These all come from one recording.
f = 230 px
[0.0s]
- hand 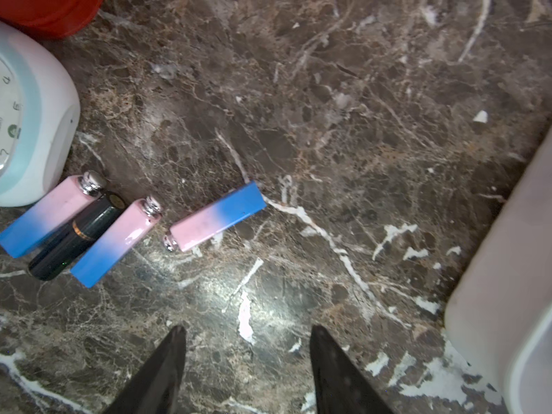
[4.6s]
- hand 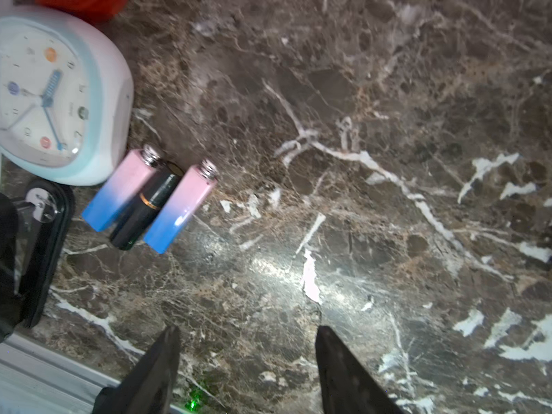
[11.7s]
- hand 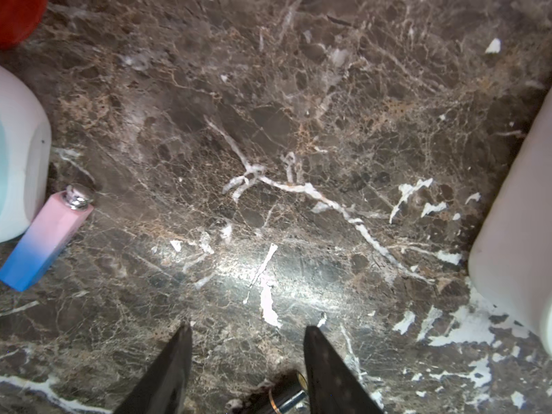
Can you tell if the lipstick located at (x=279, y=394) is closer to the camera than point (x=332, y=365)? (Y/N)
N
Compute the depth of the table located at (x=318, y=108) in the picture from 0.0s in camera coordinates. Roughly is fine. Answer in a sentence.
It's about 7 inches away.
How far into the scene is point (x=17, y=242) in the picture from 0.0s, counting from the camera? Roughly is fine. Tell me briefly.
6 inches.
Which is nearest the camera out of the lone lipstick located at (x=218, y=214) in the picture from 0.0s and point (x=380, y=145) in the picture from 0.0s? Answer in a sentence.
It looks like the lone lipstick located at (x=218, y=214) in the picture from 0.0s is nearer.
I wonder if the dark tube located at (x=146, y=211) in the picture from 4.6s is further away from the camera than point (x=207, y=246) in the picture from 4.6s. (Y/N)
N
